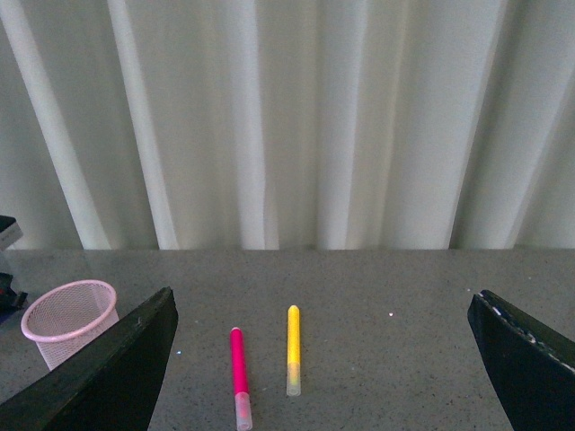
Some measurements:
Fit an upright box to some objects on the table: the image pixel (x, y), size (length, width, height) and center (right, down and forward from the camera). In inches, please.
1. yellow marker: [294, 358]; [4.8, 0.6, 0.6]; [0.3, 6.4, 17.4] in

